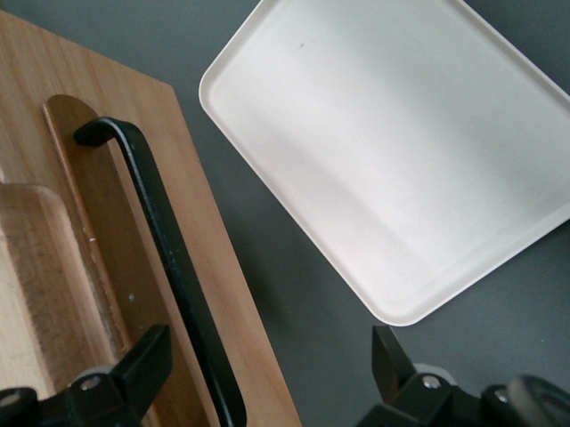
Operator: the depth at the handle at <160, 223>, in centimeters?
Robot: The handle at <160, 223> sits about 15.0 centimeters away.
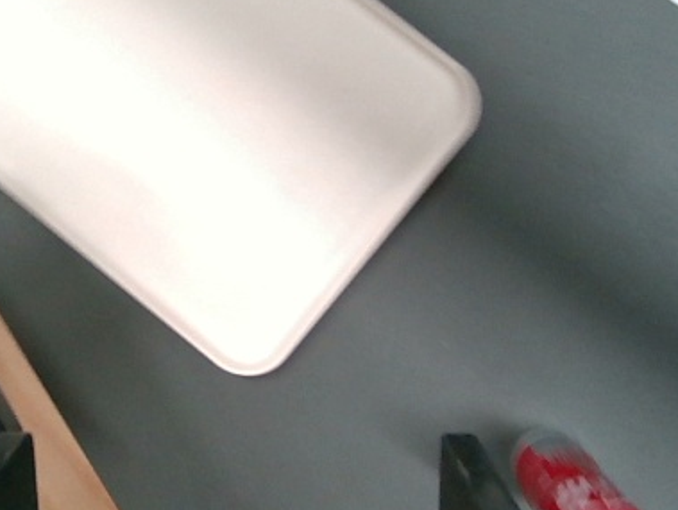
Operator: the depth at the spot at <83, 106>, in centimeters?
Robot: The spot at <83, 106> sits about 49.5 centimeters away.
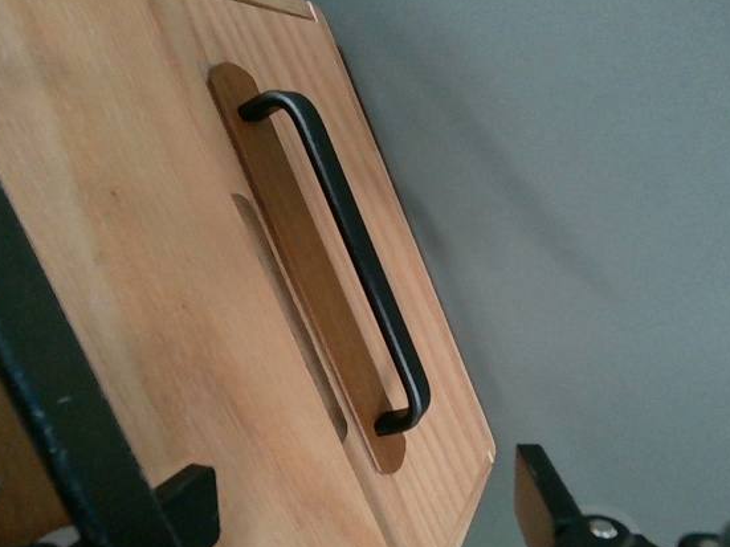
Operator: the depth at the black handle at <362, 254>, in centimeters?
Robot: The black handle at <362, 254> sits about 23.2 centimeters away.
